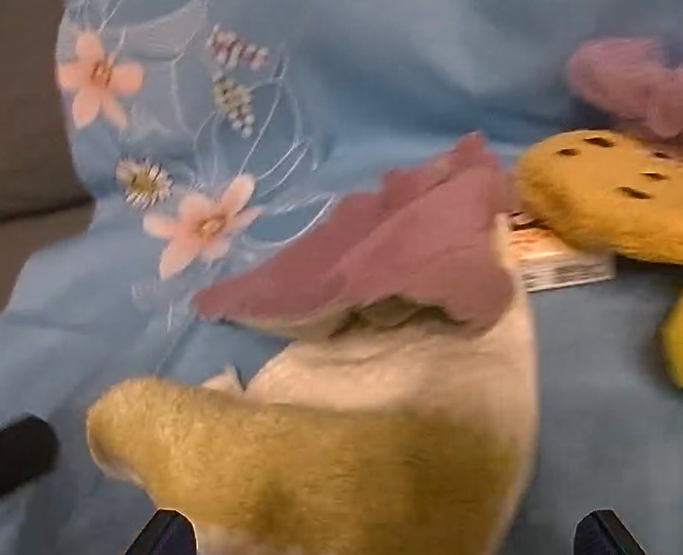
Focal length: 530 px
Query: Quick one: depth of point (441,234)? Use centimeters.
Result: 17.3
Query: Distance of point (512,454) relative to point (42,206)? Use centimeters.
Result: 55.7
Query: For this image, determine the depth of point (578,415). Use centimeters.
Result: 16.8
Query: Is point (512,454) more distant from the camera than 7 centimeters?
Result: yes
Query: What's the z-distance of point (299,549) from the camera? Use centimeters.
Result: 13.3
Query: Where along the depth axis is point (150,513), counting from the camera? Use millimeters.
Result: 194
